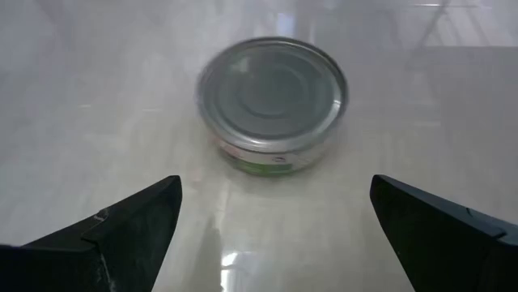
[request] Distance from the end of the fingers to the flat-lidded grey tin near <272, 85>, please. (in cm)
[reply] 6.7 cm
